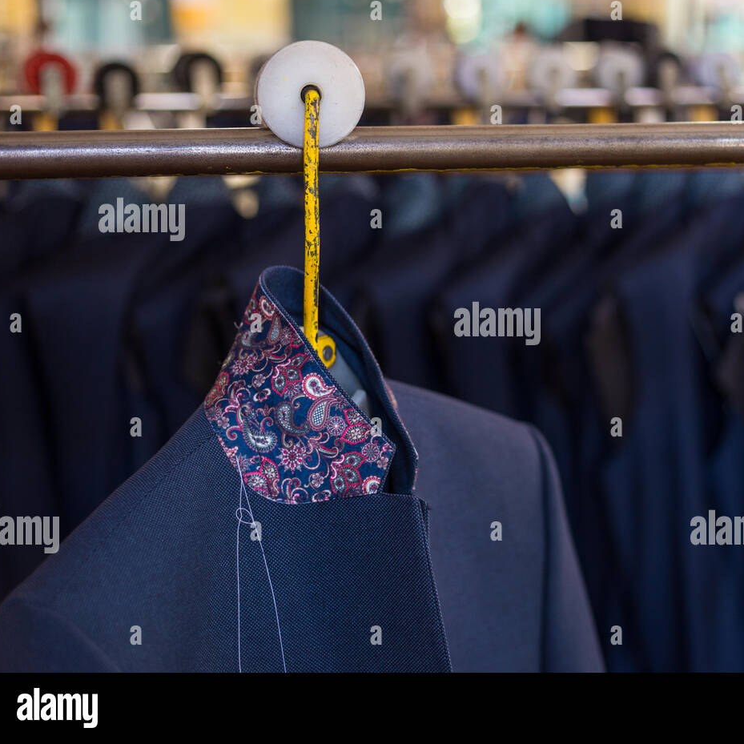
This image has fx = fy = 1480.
> I want to know how far the suit jacket collar at (x=303, y=405) is from the white plastic disc at (x=302, y=74). Measure in centimetres. Roughly is fine. Just the number.
20
> The loose white thread at (x=269, y=580) is how far from the camera (centimetres)? Roughly is fine. Just the number.
88
> Before I do anything, I need to know how wide the white plastic disc at (x=302, y=74) is. Measure in centimetres. Roughly is fine. Just the number.
6
